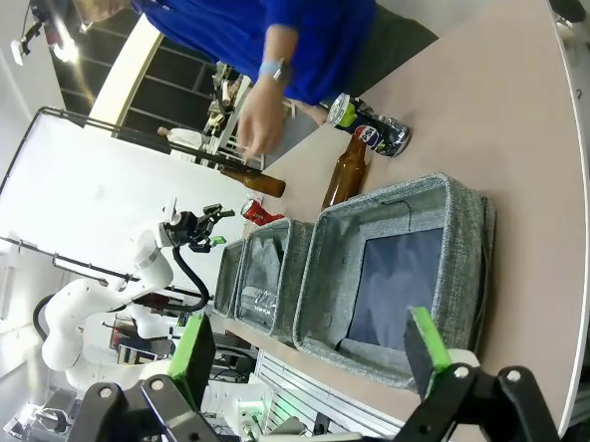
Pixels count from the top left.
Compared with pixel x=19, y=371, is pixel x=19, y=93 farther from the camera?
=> No.
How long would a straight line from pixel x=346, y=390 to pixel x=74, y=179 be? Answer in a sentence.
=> The straight-line distance between pixel x=346, y=390 and pixel x=74, y=179 is 2.11 m.
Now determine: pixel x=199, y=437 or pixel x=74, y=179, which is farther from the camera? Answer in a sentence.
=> When pixel x=199, y=437 and pixel x=74, y=179 are compared by camera distance, the farther is pixel x=74, y=179.
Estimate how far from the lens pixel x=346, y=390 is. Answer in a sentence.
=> Looking through the camera, pixel x=346, y=390 is about 0.52 m away.
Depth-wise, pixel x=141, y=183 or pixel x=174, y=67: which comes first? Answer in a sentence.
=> Of pixel x=141, y=183 and pixel x=174, y=67, the lower depth value goes to pixel x=141, y=183.
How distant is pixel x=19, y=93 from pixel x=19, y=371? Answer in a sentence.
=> A straight line from pixel x=19, y=371 to pixel x=19, y=93 would be 2.96 m long.
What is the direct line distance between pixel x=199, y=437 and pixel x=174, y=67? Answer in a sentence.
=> Going straight from pixel x=199, y=437 to pixel x=174, y=67 covers 5.36 m.
